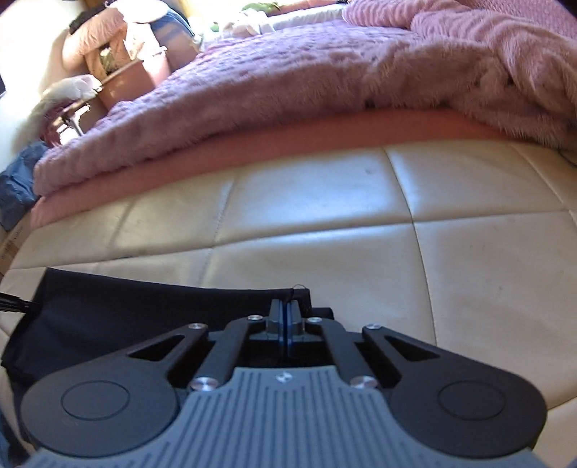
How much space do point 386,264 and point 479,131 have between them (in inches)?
10.69

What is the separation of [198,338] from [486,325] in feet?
0.584

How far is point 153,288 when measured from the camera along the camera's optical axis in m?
0.198

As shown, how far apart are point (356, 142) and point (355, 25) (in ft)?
4.499

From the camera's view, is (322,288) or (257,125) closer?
(322,288)

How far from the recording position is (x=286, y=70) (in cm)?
35.7

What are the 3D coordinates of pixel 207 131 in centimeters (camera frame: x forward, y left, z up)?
(40.9, 13.3, 18.3)

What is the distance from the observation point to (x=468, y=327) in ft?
0.477

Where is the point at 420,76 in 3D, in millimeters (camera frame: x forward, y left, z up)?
(301, -192, 240)

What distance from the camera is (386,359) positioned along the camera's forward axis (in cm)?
6.6

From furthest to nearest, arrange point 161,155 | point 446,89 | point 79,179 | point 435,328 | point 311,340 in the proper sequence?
point 79,179 → point 161,155 → point 446,89 → point 435,328 → point 311,340

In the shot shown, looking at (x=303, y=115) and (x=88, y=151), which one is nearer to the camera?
(x=303, y=115)

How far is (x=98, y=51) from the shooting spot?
47.06 inches

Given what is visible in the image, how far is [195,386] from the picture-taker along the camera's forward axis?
5.3 centimetres

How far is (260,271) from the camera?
0.228m

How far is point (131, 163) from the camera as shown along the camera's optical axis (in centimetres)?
45.9

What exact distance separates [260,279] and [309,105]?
0.284 m
